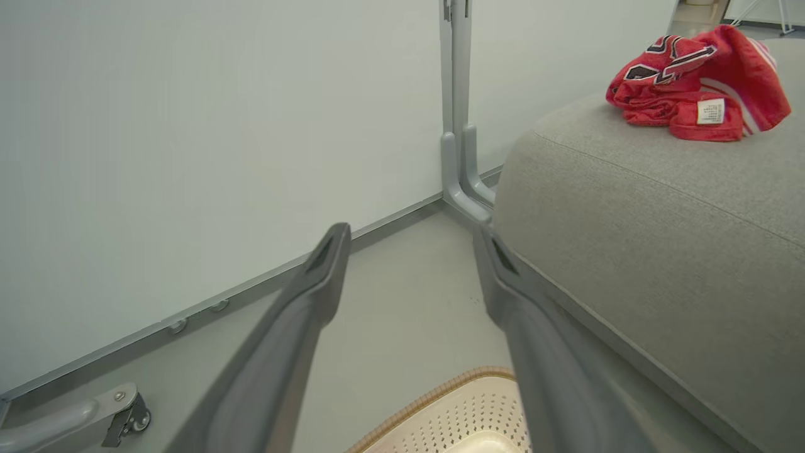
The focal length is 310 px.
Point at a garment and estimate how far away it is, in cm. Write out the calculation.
Position in the image: (697, 87)
Edges: (685, 38), (705, 140)
Apparent size = √((705 − 685)² + (140 − 38)²) = 104 px
Physical size ≈ 12.0 cm
Depth = focal length × physical size ÷ apparent size = 310 × 12.0 ÷ 104 = 35.8 cm
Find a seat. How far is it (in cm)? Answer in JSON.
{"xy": [652, 219], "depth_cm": 34.2}
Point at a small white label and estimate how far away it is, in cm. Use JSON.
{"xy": [711, 107], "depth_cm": 34.1}
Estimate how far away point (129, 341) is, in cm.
54.3
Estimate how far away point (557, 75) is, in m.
0.835
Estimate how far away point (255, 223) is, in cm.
57.2
